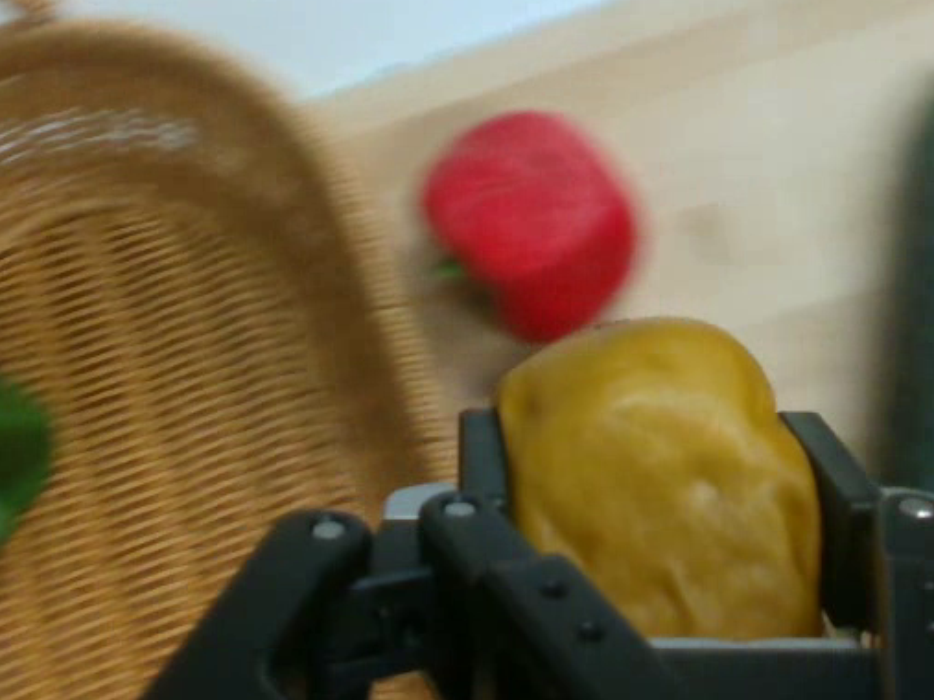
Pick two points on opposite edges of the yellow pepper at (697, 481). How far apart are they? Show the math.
True size ~ 4.1 cm
Opposite edges: (515, 511), (810, 464)
Apparent size = sqrt((810 - 515)**2 + (511 - 464)**2) = 299 px
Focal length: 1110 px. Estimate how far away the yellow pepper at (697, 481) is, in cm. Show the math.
Distance = focal length * true size / apparent size = 1110 * 4.1 / 299 = 15.2 cm
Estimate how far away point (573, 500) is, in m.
0.151
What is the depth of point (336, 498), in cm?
39.1
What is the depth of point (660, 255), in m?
0.414
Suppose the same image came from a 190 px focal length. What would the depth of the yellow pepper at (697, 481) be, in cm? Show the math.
Distance = focal length * true size / apparent size = 190 * 4.1 / 299 = 2.6 cm
